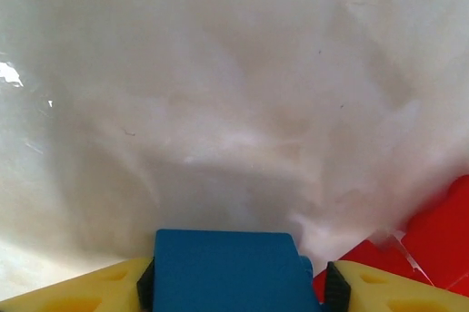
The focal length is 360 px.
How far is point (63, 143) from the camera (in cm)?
8.0
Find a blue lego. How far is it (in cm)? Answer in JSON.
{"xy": [234, 297], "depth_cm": 8.1}
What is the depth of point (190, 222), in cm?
9.7
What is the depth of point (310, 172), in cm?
9.5
